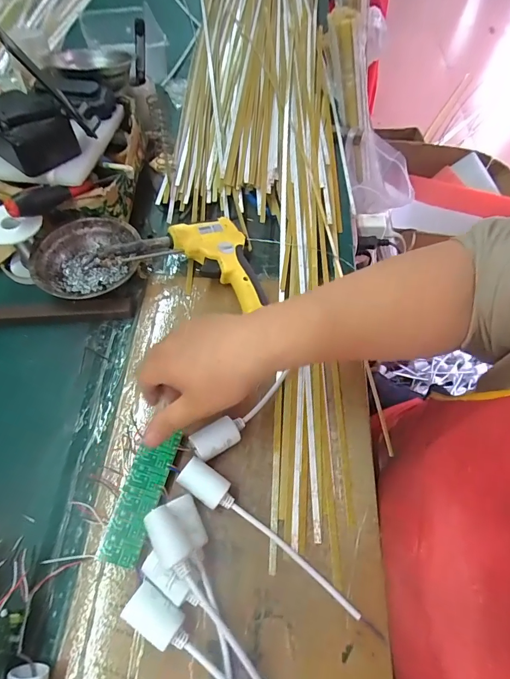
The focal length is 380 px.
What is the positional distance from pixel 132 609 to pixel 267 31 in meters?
0.89

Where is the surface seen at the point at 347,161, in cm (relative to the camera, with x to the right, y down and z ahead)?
(14.3, -27.5, 60.5)

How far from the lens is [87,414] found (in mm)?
387

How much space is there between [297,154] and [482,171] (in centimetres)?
76.5

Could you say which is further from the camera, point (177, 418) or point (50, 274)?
point (50, 274)

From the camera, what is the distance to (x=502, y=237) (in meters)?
0.31

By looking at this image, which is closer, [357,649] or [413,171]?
[357,649]

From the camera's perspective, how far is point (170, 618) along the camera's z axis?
280 millimetres

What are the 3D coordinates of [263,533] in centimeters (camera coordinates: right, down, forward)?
(0.7, 17.2, 32.6)

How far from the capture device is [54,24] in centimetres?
77.5

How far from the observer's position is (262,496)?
13.78 inches

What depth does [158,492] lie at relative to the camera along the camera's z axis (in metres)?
0.33

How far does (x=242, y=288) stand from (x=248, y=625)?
322 millimetres

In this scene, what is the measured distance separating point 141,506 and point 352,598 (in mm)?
193

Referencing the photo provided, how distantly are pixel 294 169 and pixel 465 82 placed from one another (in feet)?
7.07

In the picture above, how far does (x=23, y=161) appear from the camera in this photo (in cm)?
41.8

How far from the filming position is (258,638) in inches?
11.39

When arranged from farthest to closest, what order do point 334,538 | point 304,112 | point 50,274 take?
point 304,112, point 50,274, point 334,538

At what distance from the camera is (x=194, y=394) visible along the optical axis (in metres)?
0.30

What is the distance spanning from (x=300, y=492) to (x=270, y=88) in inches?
23.57

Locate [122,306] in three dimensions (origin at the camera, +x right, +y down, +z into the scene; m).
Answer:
(-0.154, -0.037, 0.433)

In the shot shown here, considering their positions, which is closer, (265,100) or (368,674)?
(368,674)

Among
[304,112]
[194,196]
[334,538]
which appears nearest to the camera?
[334,538]
